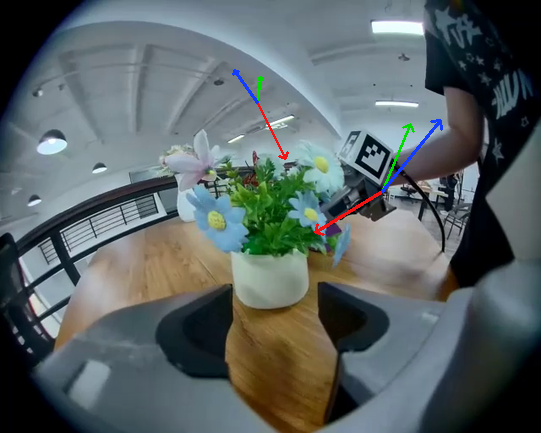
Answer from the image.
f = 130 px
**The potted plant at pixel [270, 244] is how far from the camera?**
128 mm

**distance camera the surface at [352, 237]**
273 mm

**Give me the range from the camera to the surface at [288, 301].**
135 mm

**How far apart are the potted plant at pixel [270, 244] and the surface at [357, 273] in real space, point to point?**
158 mm

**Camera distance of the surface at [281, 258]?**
132 mm

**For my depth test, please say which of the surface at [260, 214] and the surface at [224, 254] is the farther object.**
the surface at [224, 254]

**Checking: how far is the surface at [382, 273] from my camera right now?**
160 mm

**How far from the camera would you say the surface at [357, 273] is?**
173 mm

